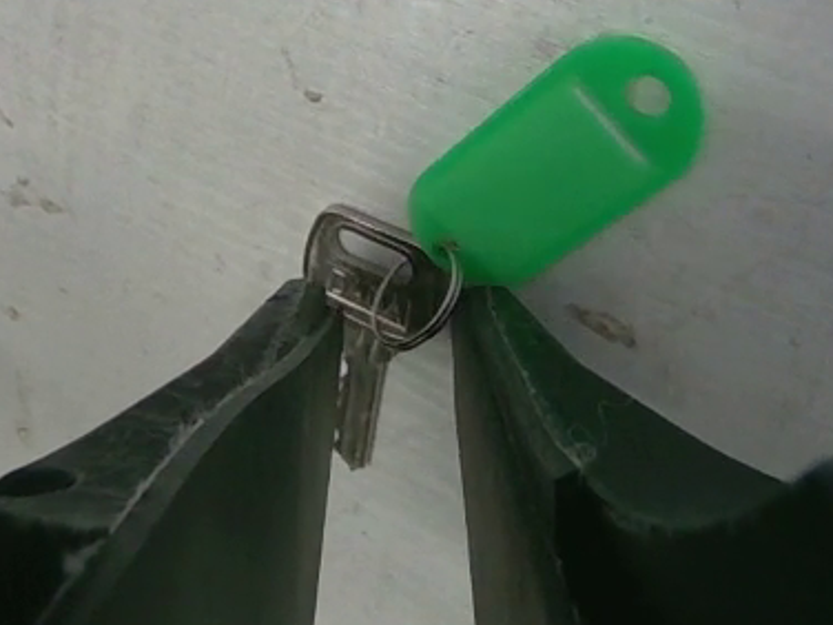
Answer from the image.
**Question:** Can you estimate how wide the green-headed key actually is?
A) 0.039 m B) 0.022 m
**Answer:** B)

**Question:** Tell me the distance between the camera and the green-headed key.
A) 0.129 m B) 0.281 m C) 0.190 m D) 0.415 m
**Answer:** A)

